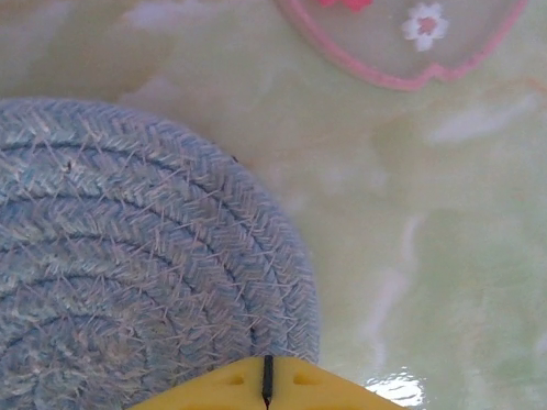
Is a blue woven coaster visible? (Y/N)
Answer: Y
Is point x=344, y=381 in front of point x=458, y=332, as seen from the camera? (Y/N)
Answer: Y
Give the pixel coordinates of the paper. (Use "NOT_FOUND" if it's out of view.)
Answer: NOT_FOUND
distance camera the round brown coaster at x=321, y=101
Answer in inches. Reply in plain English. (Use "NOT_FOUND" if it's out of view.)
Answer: NOT_FOUND
